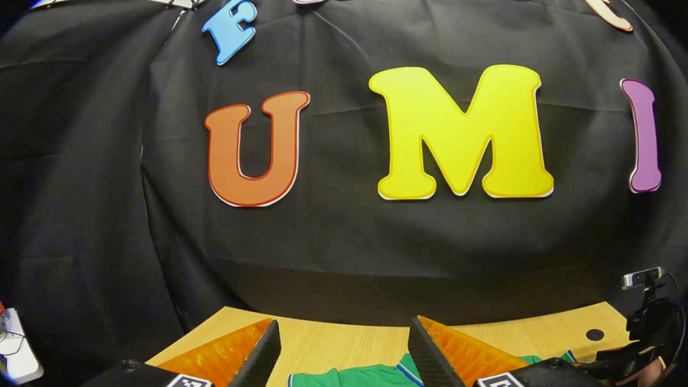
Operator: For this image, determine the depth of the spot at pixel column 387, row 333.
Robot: Its depth is about 17.2 inches.
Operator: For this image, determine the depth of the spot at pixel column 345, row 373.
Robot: Its depth is about 12.7 inches.
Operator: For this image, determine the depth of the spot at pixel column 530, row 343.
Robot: Its depth is about 11.7 inches.
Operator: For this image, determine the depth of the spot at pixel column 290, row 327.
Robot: Its depth is about 18.7 inches.
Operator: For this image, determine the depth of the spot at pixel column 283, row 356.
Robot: Its depth is about 14.9 inches.
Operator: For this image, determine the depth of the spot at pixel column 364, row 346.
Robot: Its depth is about 15.9 inches.
